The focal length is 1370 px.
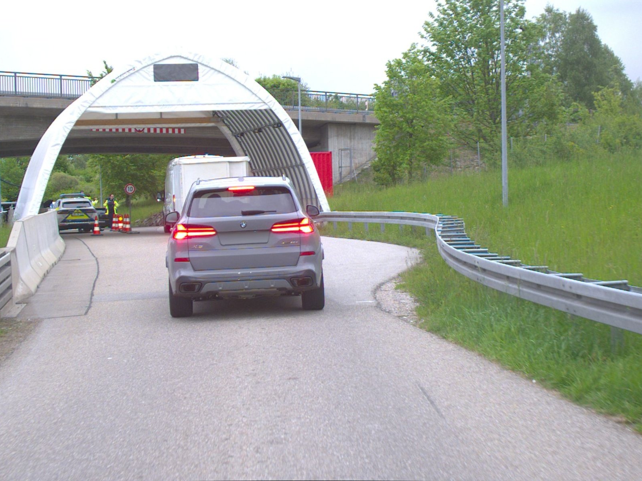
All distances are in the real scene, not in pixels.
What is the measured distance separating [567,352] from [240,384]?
272cm

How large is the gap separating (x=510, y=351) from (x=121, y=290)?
39.2 feet

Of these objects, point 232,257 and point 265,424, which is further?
point 232,257

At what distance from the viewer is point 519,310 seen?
44.6 ft

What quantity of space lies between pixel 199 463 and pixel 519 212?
25847mm

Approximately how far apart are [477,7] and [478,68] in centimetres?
295

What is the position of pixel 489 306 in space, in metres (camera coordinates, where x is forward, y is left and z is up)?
(15.25, -1.87, -0.72)

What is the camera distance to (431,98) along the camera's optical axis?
59.6 metres

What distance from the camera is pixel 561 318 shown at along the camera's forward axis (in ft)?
40.4

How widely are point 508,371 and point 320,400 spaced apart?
2042mm

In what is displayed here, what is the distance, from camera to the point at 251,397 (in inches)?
424

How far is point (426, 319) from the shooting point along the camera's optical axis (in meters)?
17.0

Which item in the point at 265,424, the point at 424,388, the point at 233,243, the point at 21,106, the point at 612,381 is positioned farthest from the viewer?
the point at 21,106

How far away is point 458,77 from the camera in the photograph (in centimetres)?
6520

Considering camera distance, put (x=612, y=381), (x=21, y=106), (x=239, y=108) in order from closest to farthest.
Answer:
(x=612, y=381), (x=239, y=108), (x=21, y=106)

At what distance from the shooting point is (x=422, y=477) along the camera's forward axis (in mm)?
7560

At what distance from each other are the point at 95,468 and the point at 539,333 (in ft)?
17.2

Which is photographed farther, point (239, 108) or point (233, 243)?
point (239, 108)

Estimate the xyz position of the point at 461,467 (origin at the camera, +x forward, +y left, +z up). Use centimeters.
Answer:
(784, -80, -129)

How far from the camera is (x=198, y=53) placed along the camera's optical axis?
161 ft

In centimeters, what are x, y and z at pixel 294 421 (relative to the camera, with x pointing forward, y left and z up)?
(953, 19, -125)

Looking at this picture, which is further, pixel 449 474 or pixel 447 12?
pixel 447 12

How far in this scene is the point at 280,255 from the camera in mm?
16365
